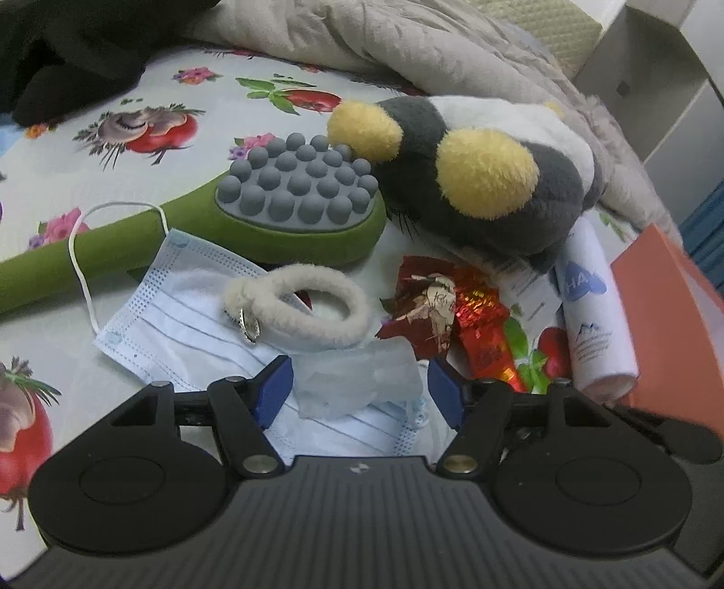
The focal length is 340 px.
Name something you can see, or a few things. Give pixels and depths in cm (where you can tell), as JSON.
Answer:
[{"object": "fuzzy white hair tie", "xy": [299, 312]}, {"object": "light blue face mask", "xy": [190, 317], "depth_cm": 16.1}, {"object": "flowered sheet", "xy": [112, 153], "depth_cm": 20.4}, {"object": "beige quilt", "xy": [430, 50], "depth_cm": 37.9}, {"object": "green massage brush", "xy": [290, 212], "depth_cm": 17.7}]

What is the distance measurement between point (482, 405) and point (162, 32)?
489 mm

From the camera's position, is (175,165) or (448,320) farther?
(175,165)

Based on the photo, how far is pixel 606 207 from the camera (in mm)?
512

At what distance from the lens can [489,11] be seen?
1.15 m

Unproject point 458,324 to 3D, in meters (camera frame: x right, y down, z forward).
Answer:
(0.060, 0.024, 0.204)

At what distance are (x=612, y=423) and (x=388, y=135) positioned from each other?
20.1 cm

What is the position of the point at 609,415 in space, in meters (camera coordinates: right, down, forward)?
(0.067, 0.035, 0.068)

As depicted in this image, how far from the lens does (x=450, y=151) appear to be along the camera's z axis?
0.16 m

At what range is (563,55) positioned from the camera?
1.25m

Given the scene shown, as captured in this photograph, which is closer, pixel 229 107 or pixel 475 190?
pixel 475 190

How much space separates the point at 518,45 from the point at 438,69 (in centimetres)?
56.9

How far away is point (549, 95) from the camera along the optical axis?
0.44 metres

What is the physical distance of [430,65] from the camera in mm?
387

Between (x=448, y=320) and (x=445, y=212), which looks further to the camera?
(x=445, y=212)

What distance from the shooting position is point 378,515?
0.05m

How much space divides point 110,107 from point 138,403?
12.67 inches

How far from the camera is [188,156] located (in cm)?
22.7
